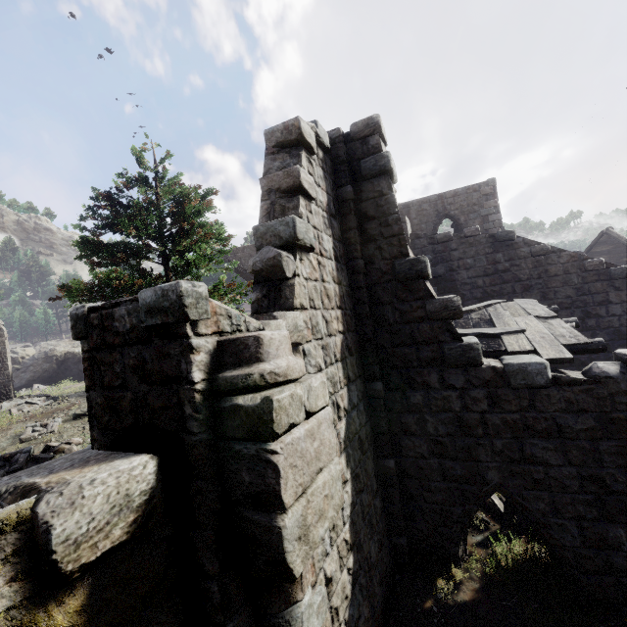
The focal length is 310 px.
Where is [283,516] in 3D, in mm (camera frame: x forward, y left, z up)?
(2072, 198, -1344)

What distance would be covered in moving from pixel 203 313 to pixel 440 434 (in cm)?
589

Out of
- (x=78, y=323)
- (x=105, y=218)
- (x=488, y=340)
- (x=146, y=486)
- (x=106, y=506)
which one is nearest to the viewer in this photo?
(x=106, y=506)

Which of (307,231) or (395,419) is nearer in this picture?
(307,231)

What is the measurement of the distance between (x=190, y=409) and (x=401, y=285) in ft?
17.9

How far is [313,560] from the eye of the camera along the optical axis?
3238 millimetres

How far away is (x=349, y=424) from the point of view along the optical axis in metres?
5.53

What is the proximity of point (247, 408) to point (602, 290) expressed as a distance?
1587 cm

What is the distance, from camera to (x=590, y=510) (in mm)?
5461

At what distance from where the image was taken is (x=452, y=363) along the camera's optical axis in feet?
20.6

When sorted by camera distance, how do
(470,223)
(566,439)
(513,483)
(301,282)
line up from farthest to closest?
(470,223)
(513,483)
(566,439)
(301,282)

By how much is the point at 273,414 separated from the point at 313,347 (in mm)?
2588

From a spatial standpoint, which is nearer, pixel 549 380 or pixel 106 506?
pixel 106 506

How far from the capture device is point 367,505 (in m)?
5.77

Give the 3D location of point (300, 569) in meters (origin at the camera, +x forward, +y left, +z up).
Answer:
(2.12, 0.09, -1.73)

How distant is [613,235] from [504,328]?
21.4 m

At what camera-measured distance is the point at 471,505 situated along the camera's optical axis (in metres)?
6.23

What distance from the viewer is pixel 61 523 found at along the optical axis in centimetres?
157

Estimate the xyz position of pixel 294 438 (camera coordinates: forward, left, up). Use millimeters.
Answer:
(2291, 140, -913)

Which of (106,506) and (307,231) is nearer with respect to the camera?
(106,506)

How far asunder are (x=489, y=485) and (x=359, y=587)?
310 centimetres

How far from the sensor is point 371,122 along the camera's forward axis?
695 centimetres

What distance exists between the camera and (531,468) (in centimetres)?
579
